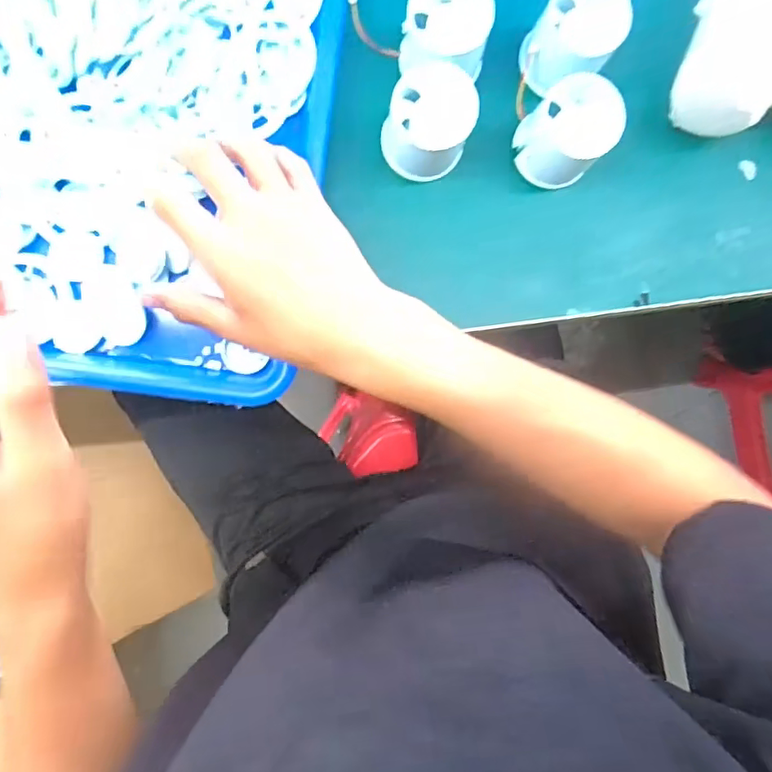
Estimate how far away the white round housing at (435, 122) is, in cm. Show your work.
Edges: (431, 62), (431, 181)
Physical size ≈ 7.6 cm
Apparent size = 181 - 62 = 119 px
Focal length ≈ 560 px
Depth = focal length · physical size / apparent size = 560 · 7.6 / 119 = 35.8 cm
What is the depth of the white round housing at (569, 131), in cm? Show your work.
Edges: (519, 173), (615, 85)
Physical size ≈ 8.4 cm
Apparent size = √((615 - 519)² + (173 - 85)²) = 130 px
Depth = focal length · physical size / apparent size = 560 · 8.4 / 130 = 36.2 cm
